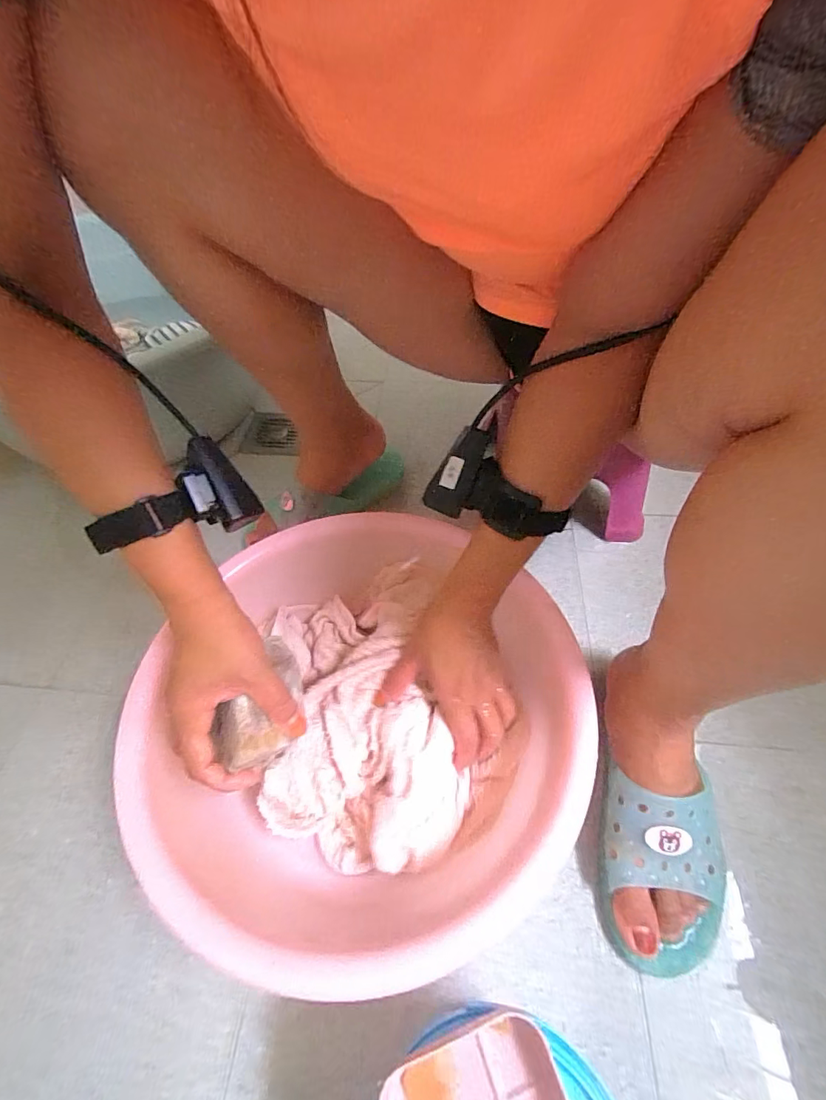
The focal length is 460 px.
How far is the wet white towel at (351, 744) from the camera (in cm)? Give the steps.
Opposite edges: (390, 566), (388, 874)
Physical size ≈ 29.1 cm
Apparent size = √((390 - 388)² + (874 - 566)²) = 308 px
Distance = focal length × physical size / apparent size = 460 × 29.1 / 308 = 43.5 cm
